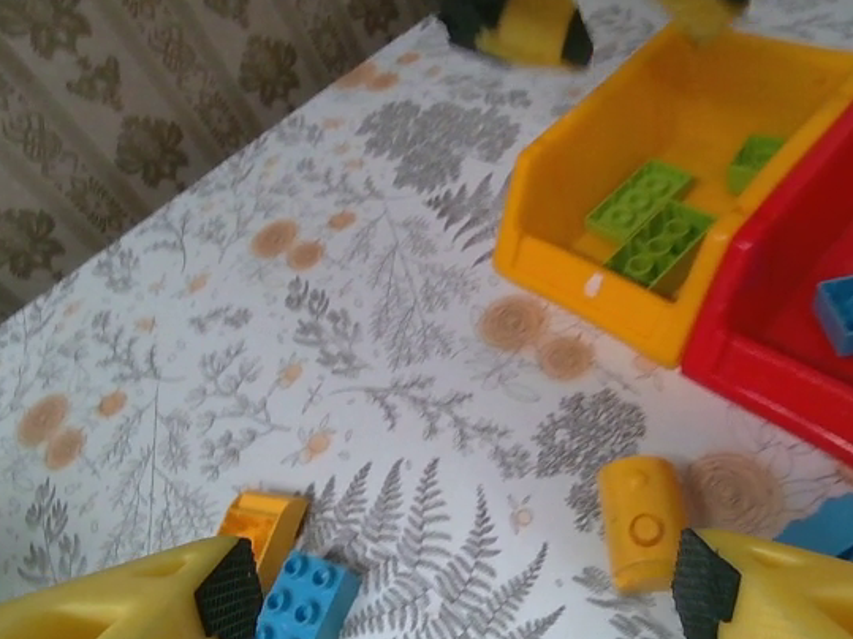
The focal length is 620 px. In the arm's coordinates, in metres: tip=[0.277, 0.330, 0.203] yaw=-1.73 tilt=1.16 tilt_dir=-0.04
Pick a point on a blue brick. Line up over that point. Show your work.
Blue brick: pixel (299, 628)
Going straight down, the gripper lands: below the picture
Error right in the picture ~ -0.120 m
Error up in the picture ~ 0.040 m
Picture right, in the arm's axes = (cos(yaw), sin(yaw)) = (cos(-1.73), sin(-1.73)) = (-0.159, -0.987)
Picture up, in the arm's axes = (-sin(yaw), cos(yaw)) = (0.987, -0.159)
Move = error right * picture right + error up * picture up = -0.120 * (-0.159, -0.987) + 0.040 * (0.987, -0.159) = (0.059, 0.112) m
Goal = tip + move = (0.277, 0.330) + (0.059, 0.112) = (0.336, 0.442) m
Length of the move = sqrt(0.059**2 + 0.112**2) = 0.127 m
Already lined up (within 0.02 m)? 0.127 >= 0.02, so no
